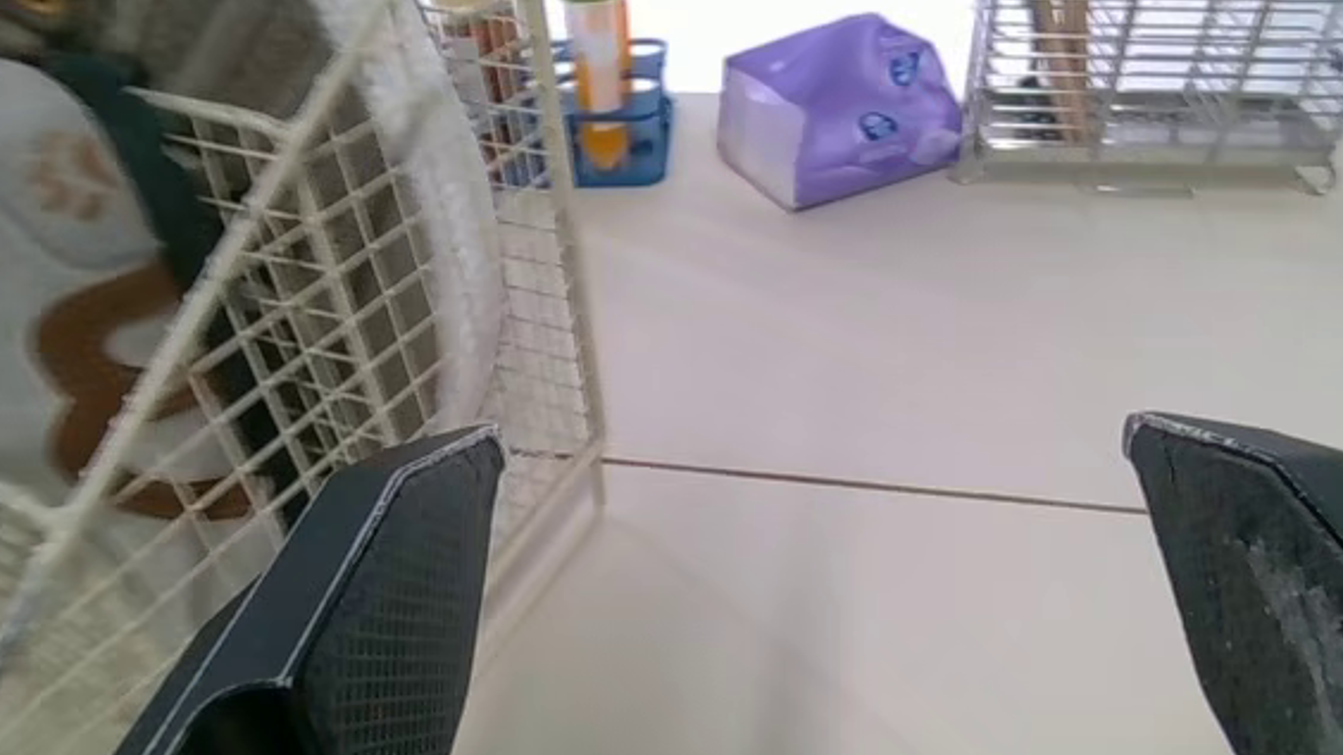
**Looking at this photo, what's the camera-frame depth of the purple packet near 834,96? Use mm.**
About 513 mm

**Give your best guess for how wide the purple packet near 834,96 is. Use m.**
About 0.099 m

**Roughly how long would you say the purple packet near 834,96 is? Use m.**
About 0.141 m

